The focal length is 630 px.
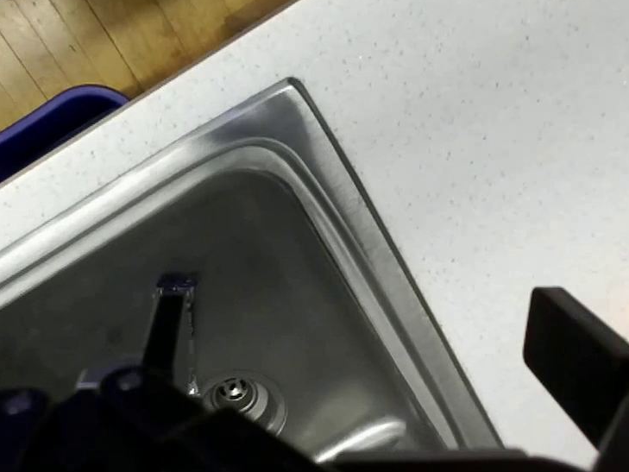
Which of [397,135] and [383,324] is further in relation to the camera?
[383,324]

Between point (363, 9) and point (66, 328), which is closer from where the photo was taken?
point (363, 9)

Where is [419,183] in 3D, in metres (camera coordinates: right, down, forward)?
(0.085, -0.043, 0.535)

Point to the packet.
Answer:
(177, 281)

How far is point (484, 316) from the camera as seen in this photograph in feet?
1.95

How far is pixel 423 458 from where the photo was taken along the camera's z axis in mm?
97

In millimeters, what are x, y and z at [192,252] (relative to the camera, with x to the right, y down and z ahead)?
(-125, 17, 637)

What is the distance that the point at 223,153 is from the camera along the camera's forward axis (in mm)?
485

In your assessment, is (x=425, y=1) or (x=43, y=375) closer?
(x=425, y=1)

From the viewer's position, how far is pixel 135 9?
1.23 metres

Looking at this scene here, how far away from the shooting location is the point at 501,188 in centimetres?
55.6

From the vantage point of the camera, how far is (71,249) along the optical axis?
48.2cm

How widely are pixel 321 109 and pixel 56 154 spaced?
205 millimetres

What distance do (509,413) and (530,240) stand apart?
179mm

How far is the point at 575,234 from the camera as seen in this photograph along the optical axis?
1.935 feet

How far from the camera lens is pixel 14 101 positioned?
1.22 m

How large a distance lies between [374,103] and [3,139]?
0.52m

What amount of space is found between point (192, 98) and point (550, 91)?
0.29m
